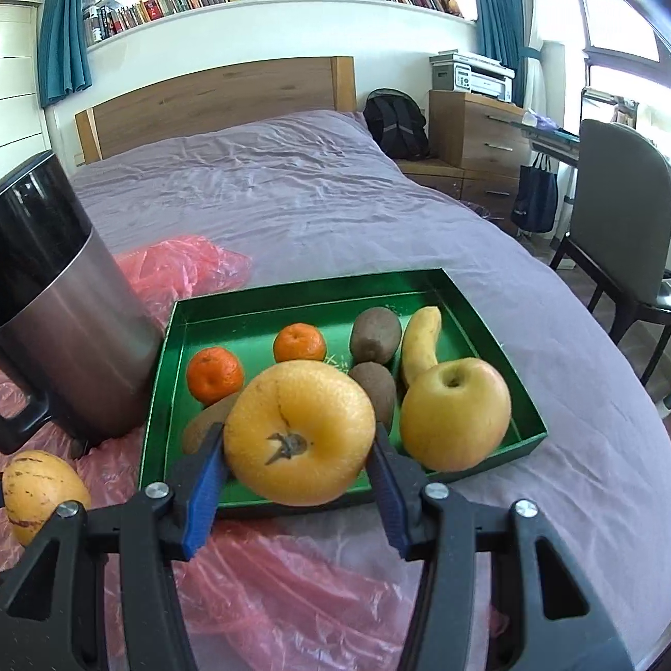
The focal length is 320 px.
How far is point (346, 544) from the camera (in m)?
0.163
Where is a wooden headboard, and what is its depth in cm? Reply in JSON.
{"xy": [206, 101], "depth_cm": 122.9}
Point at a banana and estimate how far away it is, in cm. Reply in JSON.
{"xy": [418, 357], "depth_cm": 24.1}
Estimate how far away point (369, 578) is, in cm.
14.1
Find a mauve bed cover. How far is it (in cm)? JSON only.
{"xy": [301, 194], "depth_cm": 62.3}
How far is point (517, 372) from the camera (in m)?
0.241
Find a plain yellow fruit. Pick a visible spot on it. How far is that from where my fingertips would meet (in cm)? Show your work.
Where the fingertips would meet: pixel (298, 434), depth ≈ 12.9 cm
Plain yellow fruit: pixel (298, 434), depth ≈ 9.4 cm
Ahead = object depth - fingertip depth = 9.4 - 12.9 = -3.5 cm
Right of the fingertips ≈ 0.0 cm
Down from the fingertips ≈ -1.0 cm
Distance = sqrt(ahead^2 + right^2 + down^2) = sqrt((-3.5)^2 + 0.0^2 + (-1.0)^2) = 3.6 cm
